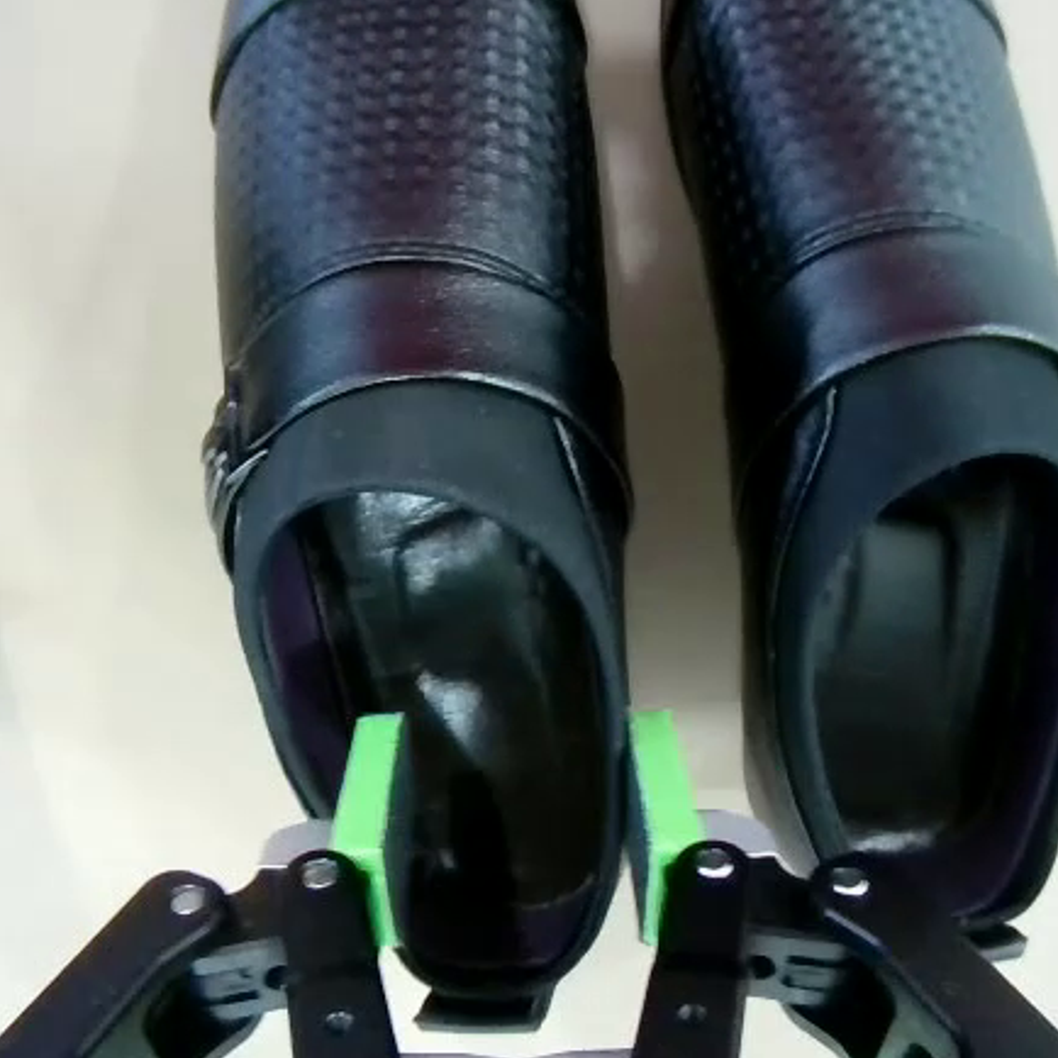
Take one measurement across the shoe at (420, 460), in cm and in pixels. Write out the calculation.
Physical size ≈ 7.0 cm
Edge pixels: (208, 460), (622, 460)
Apparent size = 622 − 208 = 414 px
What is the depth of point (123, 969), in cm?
8.2
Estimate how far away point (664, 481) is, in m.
0.222
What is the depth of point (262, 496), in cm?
13.7
